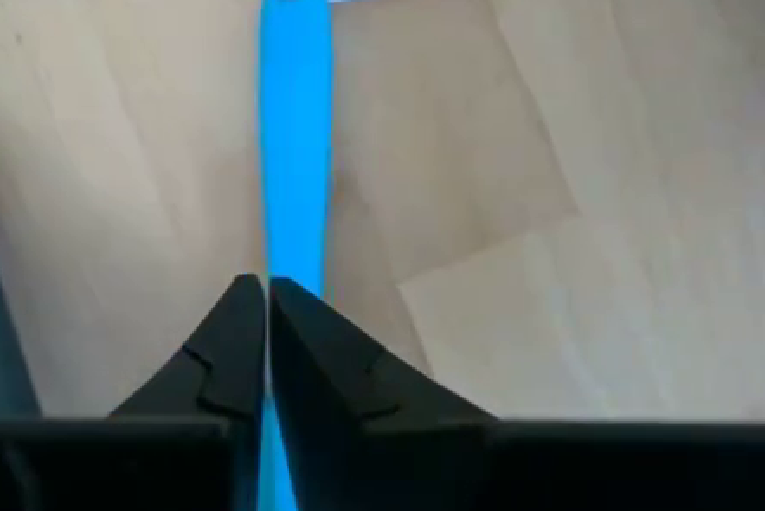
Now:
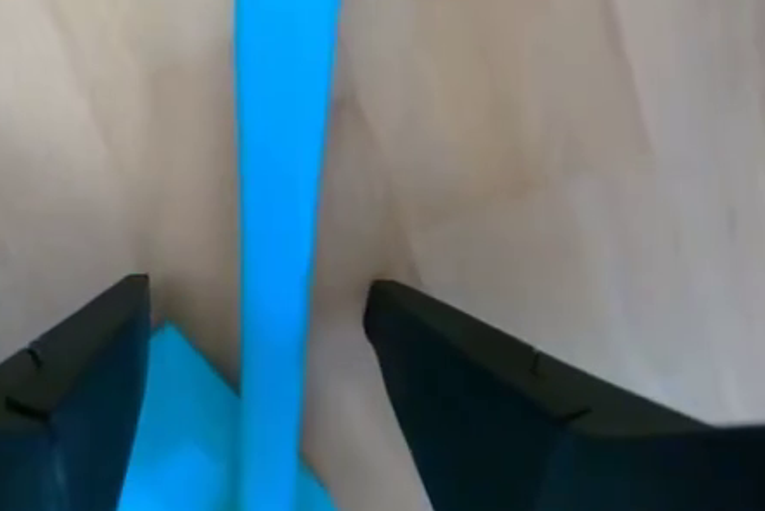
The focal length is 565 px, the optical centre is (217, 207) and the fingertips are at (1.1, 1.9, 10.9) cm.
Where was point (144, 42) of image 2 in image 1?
[196, 145]
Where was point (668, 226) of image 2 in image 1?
[595, 271]
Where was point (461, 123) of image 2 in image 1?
[434, 200]
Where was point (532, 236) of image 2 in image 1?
[495, 278]
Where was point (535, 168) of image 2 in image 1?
[491, 229]
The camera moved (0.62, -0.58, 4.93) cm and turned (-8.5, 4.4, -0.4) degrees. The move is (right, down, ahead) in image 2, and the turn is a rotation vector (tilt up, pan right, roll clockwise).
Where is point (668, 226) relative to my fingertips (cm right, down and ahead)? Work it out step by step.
Same point in image 1: (595, 271)
Lens distortion: small
With the camera's turn undone = (595, 271) rotated by (8.5, -4.4, 0.4) degrees = (533, 188)
Shift in x = 533 - 668 = -135 px
Pixels from centre = 533 - 217 = 316 px
Depth = (focal length * move right - pixels from centre * move ahead) / shift = (565 * 0.62 - 316 * 4.93) / (-135) = (350.3 - 1557.88) / (-135) = -1207.58 / (-135) = 8.9 cm
Right of the camera = (x - centre x) * depth / focal length = (668 - 217) * 8.9 / 565 = 7.1 cm
Down from the camera = (y - centre y) * depth / focal length = (226 - 207) * 8.9 / 565 = 0.3 cm
Offset = (right, down, depth) - fingertips = (7.1, 0.3, 8.9) - (1.1, 1.9, 10.9) = (6.0, -1.6, -2.0) cm
Between the fingers? no
